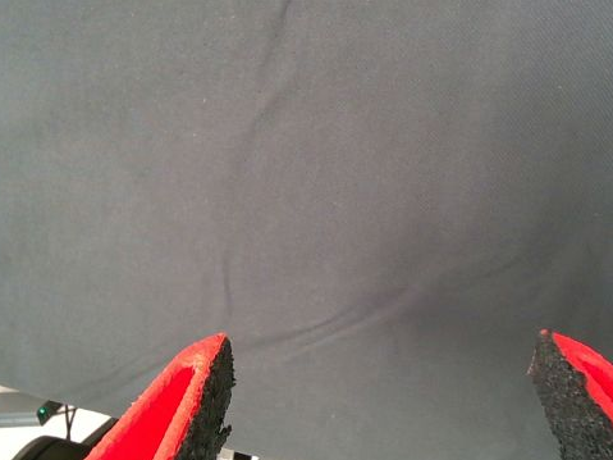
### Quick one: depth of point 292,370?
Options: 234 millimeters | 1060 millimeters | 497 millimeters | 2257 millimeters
234 millimeters

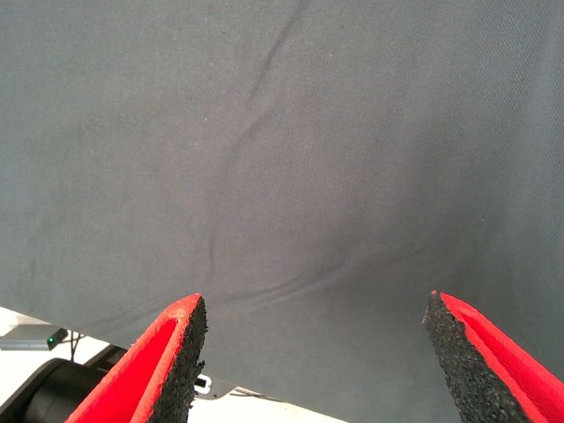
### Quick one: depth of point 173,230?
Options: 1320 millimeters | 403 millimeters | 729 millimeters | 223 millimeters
223 millimeters

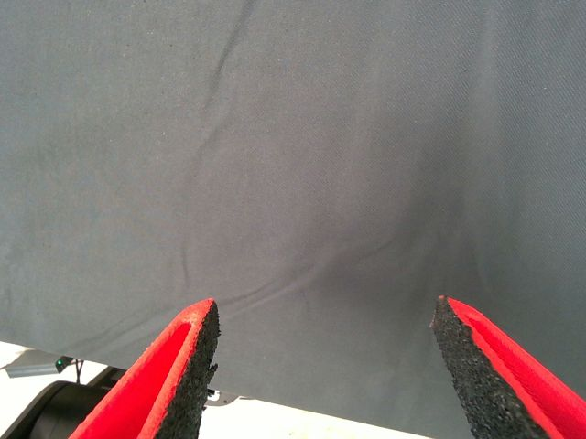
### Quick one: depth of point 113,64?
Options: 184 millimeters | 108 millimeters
184 millimeters

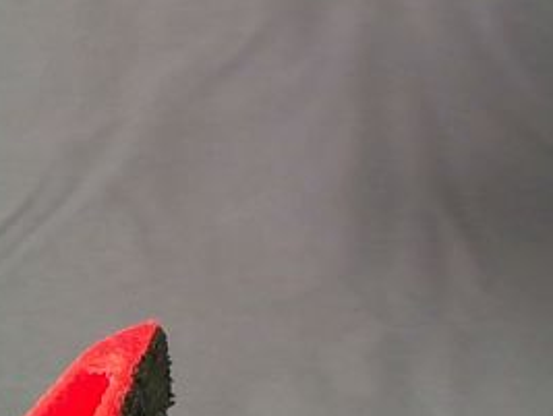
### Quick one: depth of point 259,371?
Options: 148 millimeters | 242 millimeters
242 millimeters

